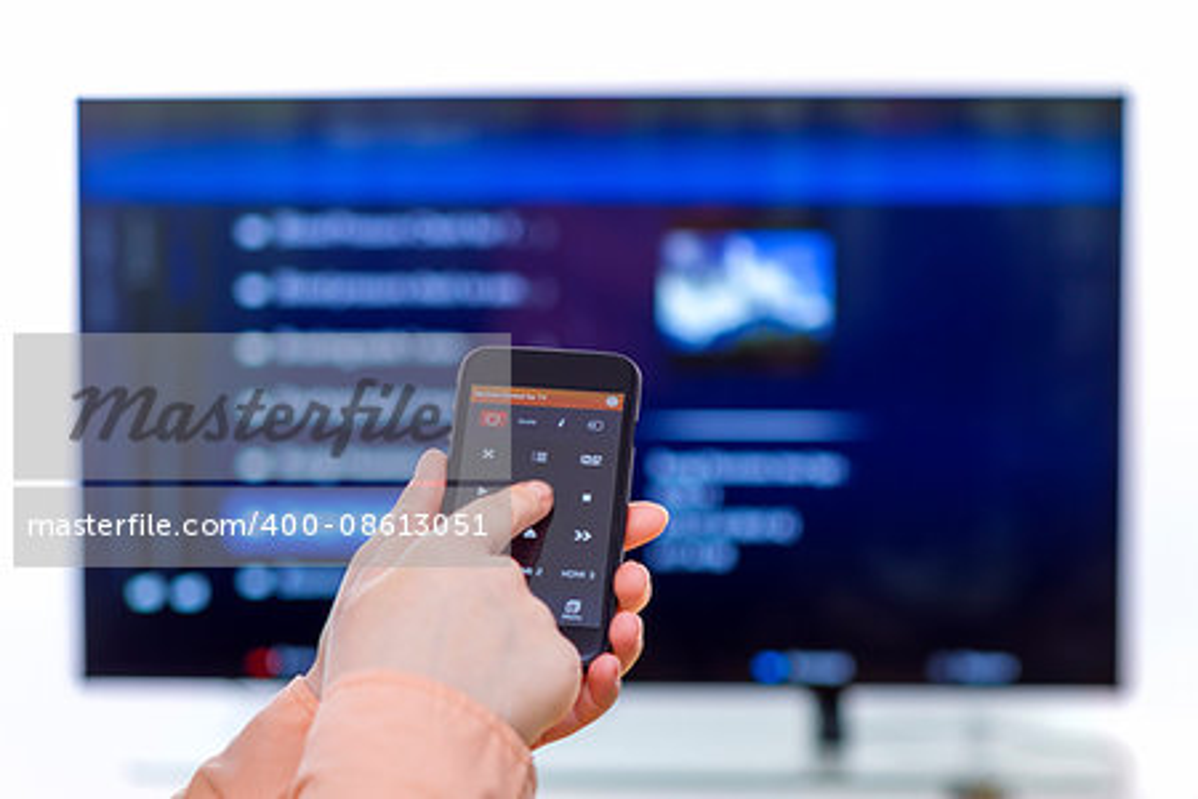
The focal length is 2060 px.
<question>How far into the scene is the spot at (525, 193), counting from the camera, in m? Tell me briefly.</question>
<answer>Estimated at 2.13 meters.</answer>
<question>the camera and the television seen at (741, 318) more than 1 meter apart? Reply YES or NO.</question>
<answer>YES</answer>
<question>Would the spot at (413, 134) be more than 1 meter from the camera in this shot? Reply YES or NO.</question>
<answer>YES</answer>
